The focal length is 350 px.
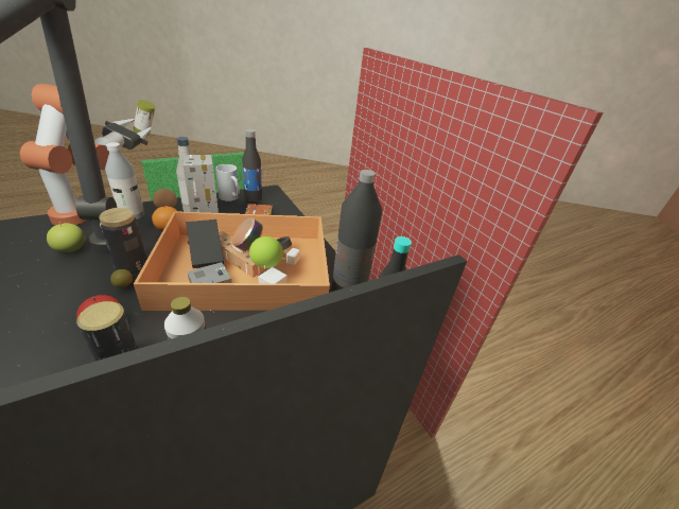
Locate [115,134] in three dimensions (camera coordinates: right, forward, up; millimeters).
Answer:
(-683, 1063, 367)

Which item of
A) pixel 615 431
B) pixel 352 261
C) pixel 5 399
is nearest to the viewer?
pixel 5 399

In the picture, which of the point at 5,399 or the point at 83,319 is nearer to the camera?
the point at 5,399

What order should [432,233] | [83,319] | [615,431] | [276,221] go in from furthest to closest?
1. [615,431]
2. [432,233]
3. [276,221]
4. [83,319]

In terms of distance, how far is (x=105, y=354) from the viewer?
0.590 meters

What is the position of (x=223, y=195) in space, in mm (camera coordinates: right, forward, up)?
(-389, 1168, 197)

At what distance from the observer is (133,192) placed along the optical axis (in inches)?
38.99

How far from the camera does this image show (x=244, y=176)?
1147mm

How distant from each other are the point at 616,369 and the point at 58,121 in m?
2.409

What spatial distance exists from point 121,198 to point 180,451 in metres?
0.759

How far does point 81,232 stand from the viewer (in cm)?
87.1

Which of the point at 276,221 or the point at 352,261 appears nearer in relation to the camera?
the point at 352,261

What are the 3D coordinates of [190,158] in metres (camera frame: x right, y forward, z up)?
(-0.404, 0.947, 0.260)

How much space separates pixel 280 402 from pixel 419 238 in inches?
29.75

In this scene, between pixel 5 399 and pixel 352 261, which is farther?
pixel 352 261

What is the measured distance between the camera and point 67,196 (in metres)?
0.943

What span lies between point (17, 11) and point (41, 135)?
0.367m

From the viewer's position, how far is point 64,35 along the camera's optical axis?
68.8 centimetres

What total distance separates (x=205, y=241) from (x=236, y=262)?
0.090 metres

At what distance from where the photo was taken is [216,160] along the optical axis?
216.8 centimetres

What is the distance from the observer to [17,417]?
338 mm

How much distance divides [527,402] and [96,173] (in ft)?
5.767

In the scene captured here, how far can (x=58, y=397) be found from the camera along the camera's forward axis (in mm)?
348
